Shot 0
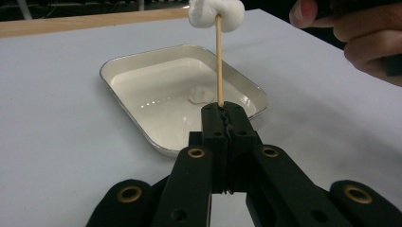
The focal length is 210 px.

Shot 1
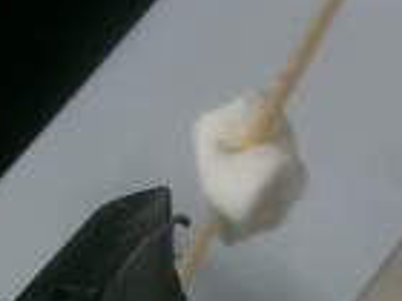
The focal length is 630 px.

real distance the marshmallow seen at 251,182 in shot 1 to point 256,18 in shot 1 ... 295 mm
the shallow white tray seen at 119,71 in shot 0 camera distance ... 243 mm
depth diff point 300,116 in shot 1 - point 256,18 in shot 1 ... -78 mm
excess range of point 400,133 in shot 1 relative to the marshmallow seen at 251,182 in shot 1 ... 155 mm
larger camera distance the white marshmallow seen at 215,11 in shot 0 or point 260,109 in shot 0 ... point 260,109 in shot 0
